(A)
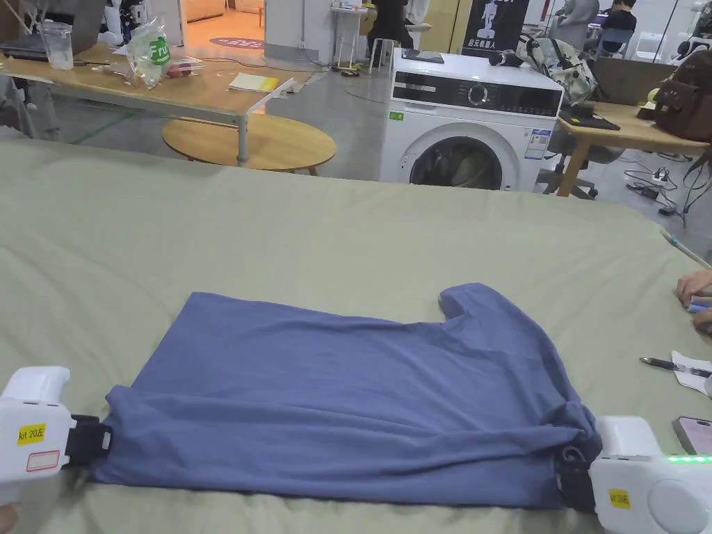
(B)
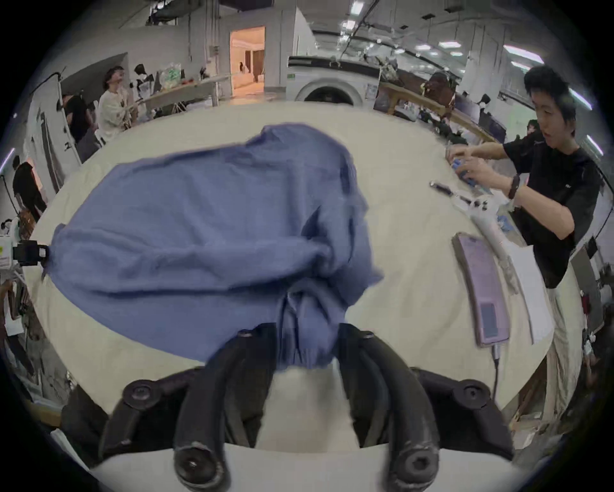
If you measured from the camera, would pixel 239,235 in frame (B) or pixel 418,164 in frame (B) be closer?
pixel 239,235 in frame (B)
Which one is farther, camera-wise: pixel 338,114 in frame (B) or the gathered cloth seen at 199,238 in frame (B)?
pixel 338,114 in frame (B)
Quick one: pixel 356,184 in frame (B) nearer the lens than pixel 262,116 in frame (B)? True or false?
true
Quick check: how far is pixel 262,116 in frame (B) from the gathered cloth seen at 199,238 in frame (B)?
~52.6 centimetres
